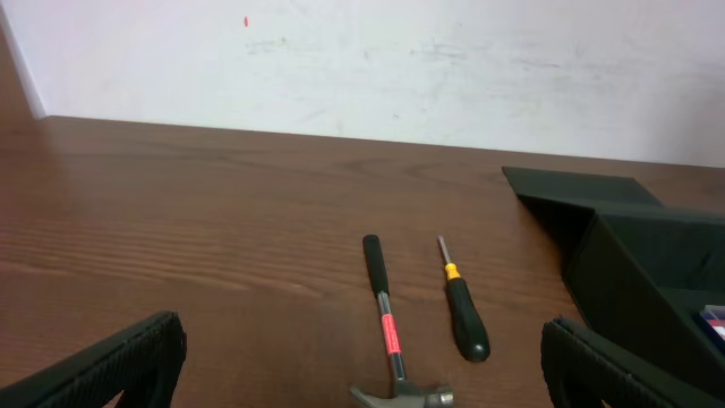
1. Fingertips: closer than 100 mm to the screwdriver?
no
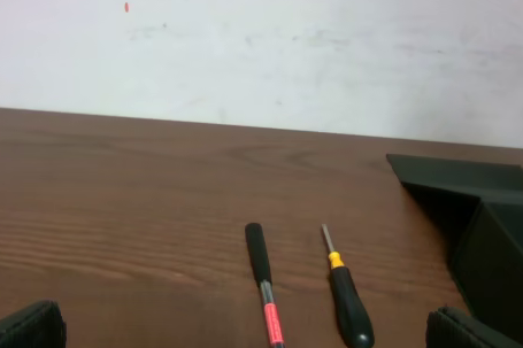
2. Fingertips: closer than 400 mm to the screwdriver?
yes
